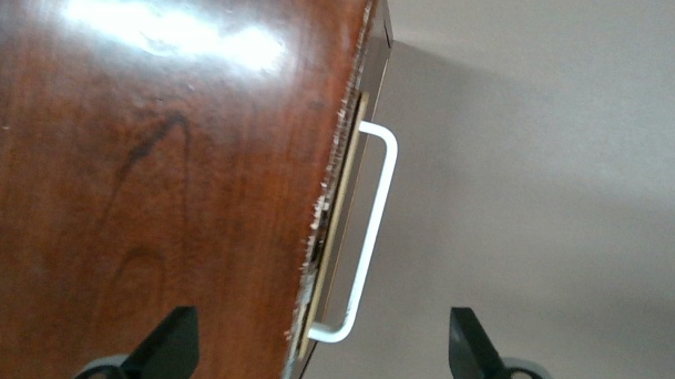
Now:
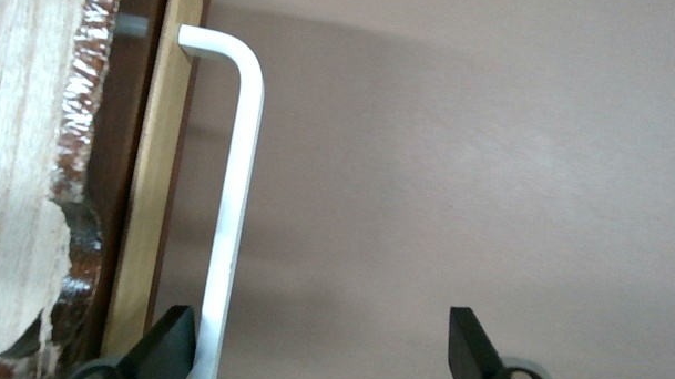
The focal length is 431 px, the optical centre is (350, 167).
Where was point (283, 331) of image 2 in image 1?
[493, 291]
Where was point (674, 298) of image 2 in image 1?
out of view
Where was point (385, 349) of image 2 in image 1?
[558, 310]
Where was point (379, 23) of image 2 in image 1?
[579, 96]
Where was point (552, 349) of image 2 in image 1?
out of view
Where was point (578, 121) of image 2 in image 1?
out of view
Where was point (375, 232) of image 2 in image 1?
[560, 236]
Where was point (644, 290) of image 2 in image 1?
out of view
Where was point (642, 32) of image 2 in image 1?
out of view
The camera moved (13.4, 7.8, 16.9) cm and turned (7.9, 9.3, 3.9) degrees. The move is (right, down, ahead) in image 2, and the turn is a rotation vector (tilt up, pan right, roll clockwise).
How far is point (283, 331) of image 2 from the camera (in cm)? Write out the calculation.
Match in image 1: (493, 291)
Lens distortion: small
Without the rotation = (493, 291) rotated by (-7.9, -9.3, -3.9) degrees = (434, 344)
Parallax in x = 434 - 283 = 151 px
Pixels from centre = 434 - 350 = 84 px
Depth = (focal length * move right - pixels from centre * move ahead) / parallax = (431 * 13.4 - 84 * 16.9) / 151 = (5775.4 - 1419.6) / 151 = 4355.8 / 151 = 28.8 cm
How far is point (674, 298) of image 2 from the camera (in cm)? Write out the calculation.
Match in image 1: out of view, so can't triangulate
Estimated depth: about 29.5 cm
